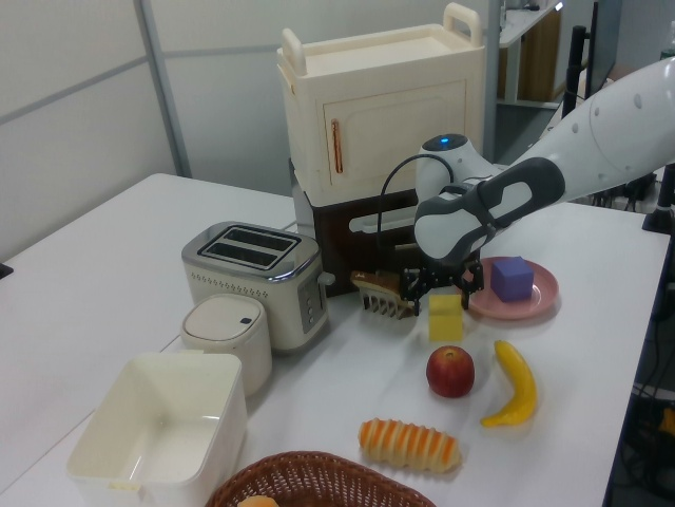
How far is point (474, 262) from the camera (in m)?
1.124
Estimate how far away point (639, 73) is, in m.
0.676
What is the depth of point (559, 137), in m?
0.745
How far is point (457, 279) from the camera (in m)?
1.118
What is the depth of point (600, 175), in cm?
72.9
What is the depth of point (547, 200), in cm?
76.0
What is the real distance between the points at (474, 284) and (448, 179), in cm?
26.2
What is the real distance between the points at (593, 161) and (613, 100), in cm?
6.9
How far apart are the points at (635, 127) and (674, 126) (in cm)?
3.7
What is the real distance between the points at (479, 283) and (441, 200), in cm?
29.6
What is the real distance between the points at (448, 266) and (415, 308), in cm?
12.8
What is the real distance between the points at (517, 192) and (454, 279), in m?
0.359
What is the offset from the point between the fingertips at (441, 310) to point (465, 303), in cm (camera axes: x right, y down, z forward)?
4.2, -1.3, -1.4
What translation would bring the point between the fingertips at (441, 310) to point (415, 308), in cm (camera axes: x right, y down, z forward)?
-5.1, -0.3, -1.7
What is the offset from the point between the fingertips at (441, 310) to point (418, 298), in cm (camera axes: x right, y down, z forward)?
-4.8, -2.4, -3.9
